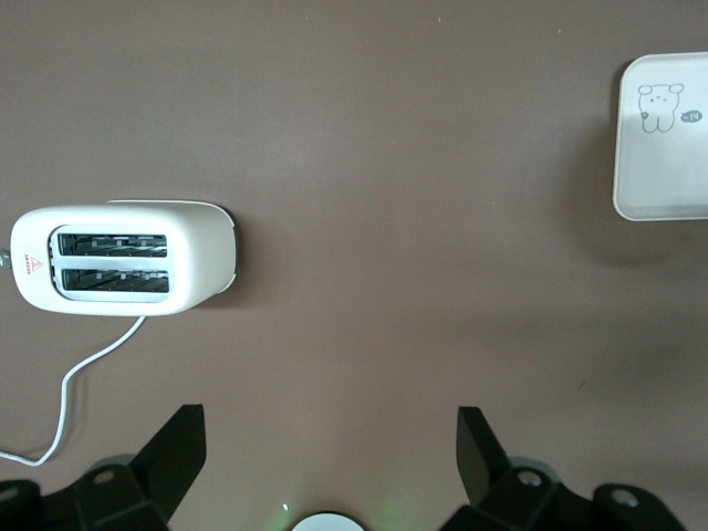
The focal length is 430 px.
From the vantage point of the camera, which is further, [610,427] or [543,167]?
[610,427]

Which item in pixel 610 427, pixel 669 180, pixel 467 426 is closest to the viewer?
pixel 467 426

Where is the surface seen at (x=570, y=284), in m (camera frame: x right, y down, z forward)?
(0.316, 0.022, 0.634)

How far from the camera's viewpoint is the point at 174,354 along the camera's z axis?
682mm

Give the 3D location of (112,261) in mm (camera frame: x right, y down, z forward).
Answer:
(-292, -10, 508)

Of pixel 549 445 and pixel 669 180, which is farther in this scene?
pixel 549 445

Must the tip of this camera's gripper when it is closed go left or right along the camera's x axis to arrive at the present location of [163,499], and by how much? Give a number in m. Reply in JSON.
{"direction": "left", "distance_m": 0.047}

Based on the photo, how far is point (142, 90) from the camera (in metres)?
0.613

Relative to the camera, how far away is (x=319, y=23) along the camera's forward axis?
1.926ft

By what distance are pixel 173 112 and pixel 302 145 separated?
194mm

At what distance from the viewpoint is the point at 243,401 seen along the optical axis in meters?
0.690

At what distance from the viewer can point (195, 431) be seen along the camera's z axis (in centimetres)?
14.7

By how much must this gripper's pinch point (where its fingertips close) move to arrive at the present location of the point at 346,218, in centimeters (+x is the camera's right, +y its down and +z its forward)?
(-0.5, -13.8, 46.8)

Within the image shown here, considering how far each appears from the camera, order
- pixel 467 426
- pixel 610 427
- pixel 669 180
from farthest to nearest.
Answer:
pixel 610 427 → pixel 669 180 → pixel 467 426

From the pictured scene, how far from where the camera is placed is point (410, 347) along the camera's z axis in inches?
26.09

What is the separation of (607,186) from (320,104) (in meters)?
0.426

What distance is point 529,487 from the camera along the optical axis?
0.101 metres

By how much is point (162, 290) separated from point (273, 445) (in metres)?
0.338

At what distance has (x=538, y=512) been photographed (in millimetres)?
93

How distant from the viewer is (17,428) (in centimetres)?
71.5

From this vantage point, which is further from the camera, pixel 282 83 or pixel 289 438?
pixel 289 438

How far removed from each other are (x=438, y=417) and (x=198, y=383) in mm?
389

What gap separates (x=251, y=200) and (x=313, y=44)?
23.5cm

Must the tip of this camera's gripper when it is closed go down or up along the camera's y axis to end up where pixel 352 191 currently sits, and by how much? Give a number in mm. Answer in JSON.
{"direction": "up", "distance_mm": 176}

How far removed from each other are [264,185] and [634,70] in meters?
0.531

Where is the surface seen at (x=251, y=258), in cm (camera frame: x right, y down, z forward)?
(-16.0, -1.8, 64.9)

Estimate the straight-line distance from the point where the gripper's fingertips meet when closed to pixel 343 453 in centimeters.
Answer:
58.5
